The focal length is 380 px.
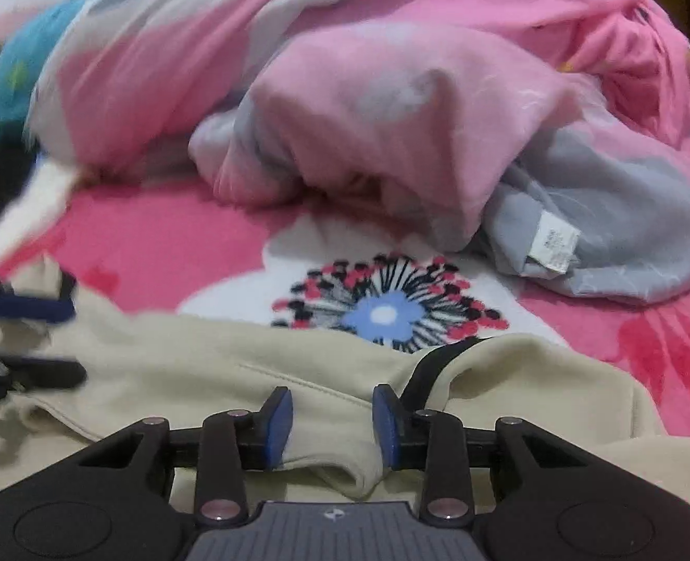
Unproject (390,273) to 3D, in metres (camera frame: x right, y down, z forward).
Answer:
(0.029, -0.005, 0.249)

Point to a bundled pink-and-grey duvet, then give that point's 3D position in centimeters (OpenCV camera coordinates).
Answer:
[416, 118], at (4.1, -9.1, 20.4)

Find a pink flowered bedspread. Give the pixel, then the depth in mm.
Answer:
(156, 238), 319 mm

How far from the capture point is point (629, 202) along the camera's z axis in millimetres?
215

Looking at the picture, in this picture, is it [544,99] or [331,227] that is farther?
[331,227]

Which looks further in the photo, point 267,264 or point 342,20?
point 342,20

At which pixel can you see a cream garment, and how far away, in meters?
(235,364), 0.146 meters

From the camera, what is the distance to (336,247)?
0.919ft

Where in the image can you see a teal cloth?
[25, 71]

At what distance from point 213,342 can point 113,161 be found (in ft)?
1.409

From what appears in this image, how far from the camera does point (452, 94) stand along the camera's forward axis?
198 mm

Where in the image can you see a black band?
[431,367]

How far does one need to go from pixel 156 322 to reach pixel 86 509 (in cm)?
13.4

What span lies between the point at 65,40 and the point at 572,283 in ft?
1.878

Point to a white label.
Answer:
[555, 247]

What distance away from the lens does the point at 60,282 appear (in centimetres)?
20.2

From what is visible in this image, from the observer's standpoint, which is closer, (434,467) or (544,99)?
(434,467)

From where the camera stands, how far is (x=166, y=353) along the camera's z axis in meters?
0.149

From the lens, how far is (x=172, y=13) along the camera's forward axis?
30.4 centimetres

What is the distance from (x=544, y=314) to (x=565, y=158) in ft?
0.348

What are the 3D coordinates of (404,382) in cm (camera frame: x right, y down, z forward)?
(2.3, 3.8, 14.2)

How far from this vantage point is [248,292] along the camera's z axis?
0.795 feet

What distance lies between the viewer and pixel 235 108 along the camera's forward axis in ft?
1.166
